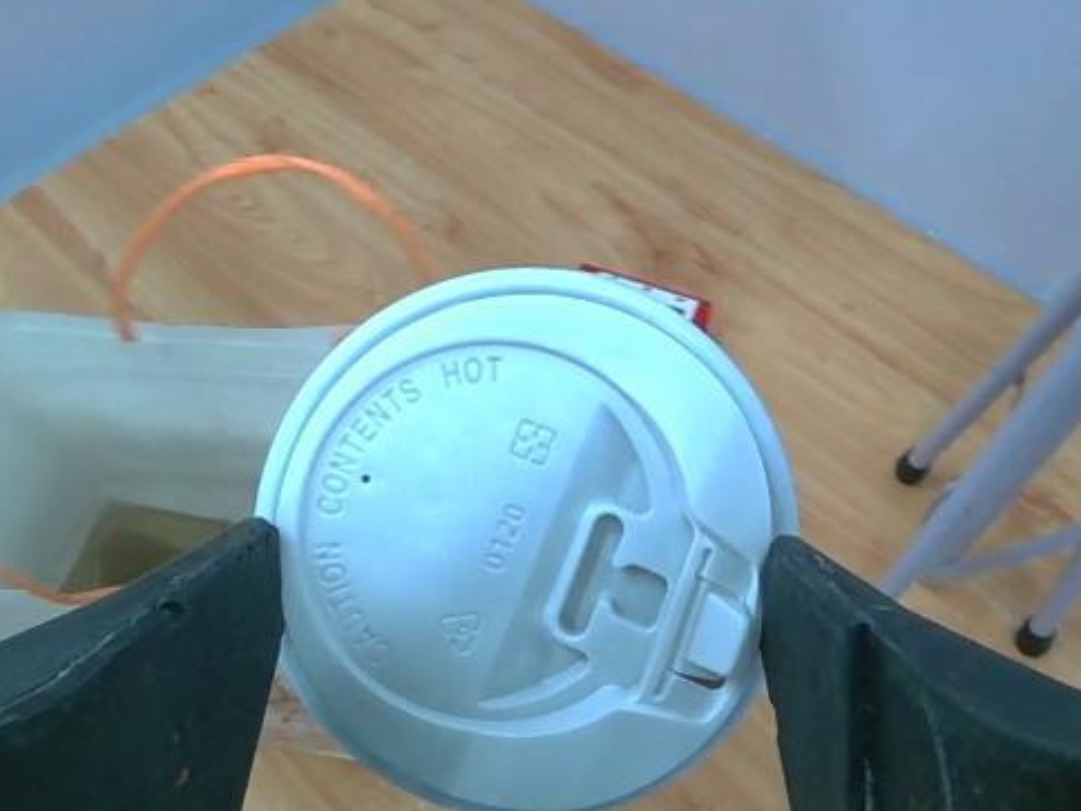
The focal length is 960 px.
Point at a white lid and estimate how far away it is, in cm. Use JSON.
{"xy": [530, 501], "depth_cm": 14.6}
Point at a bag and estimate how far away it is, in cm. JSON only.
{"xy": [63, 441], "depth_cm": 38.6}
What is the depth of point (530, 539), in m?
0.146
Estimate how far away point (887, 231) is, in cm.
73.5
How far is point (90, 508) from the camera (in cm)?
41.6
